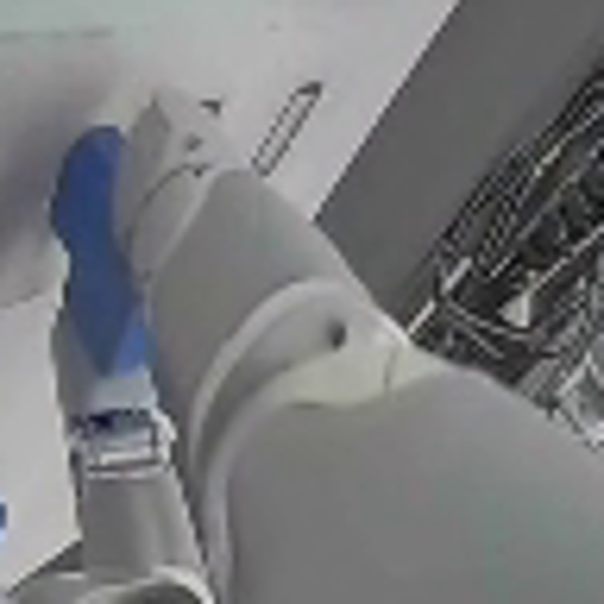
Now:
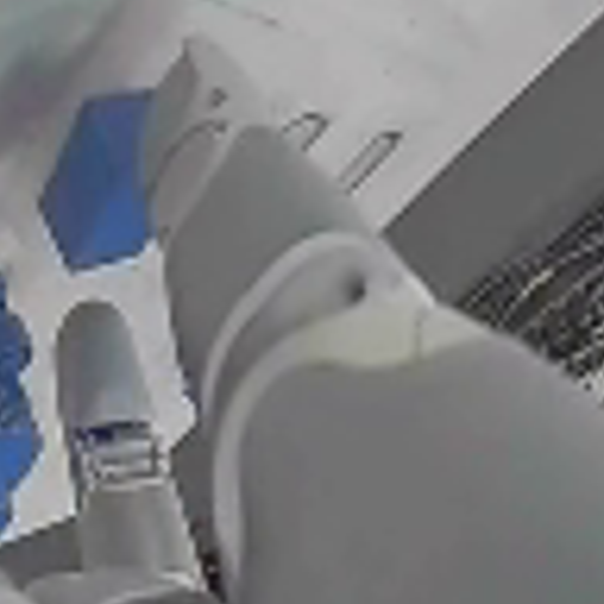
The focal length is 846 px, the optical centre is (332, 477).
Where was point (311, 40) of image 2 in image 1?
[165, 26]
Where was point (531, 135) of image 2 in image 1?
[498, 24]
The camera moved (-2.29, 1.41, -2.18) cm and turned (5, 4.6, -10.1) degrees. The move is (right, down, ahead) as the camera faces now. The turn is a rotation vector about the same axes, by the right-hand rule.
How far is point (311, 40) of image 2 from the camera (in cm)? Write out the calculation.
In image 1: (165, 26)
Lens distortion: too large to triangulate
Estimated depth ≈ 14.9 cm
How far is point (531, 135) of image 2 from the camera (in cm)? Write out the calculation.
In image 1: (498, 24)
Lens distortion: too large to triangulate
Estimated depth ≈ 32.1 cm
